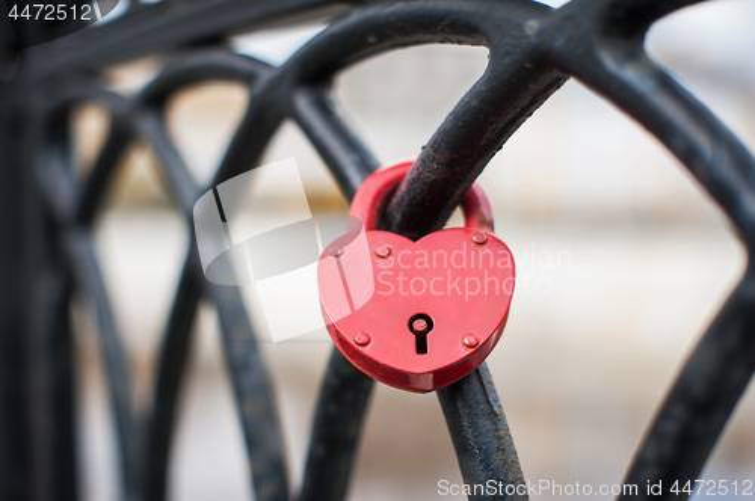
Range to the red heart-shaped padlock (m)? Roughly is fine. Digits only. 0.22
Distance from camera: which is greater, the point at (379, 313) or the point at (335, 394)? point at (335, 394)
Tell me how far into the scene the padlock shackle sits, measured from the camera. I need it in m. Roughly is fine. Digits only. 0.25
Could you estimate how far the point at (322, 129) is from the camera (m)? Roughly is fine. Digits only. 0.28
Estimate the true distance between the padlock shackle at (391, 181) and the red heart-shaped padlock at (417, 291). I need it in m. Roughly is fine. Digits only. 0.04
how far away is the point at (382, 311) from the camera in this shot
I need it in m. Roughly is fine. Digits only. 0.22
Estimate the distance that separates the point at (382, 311) and the point at (322, 129). I need it in m. Roughly is fine. Digits only. 0.09
How far off is the point at (379, 313) from the point at (335, 394) (m)? Roughly is fine. Digits only. 0.06
